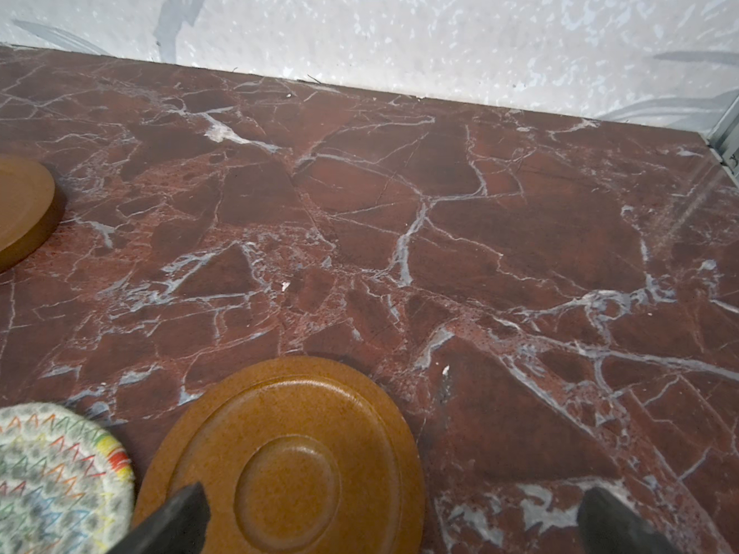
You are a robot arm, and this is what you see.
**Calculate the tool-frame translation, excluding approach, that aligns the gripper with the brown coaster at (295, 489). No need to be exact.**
left 1 in; down 2 in

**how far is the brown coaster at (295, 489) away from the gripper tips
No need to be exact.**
3 in

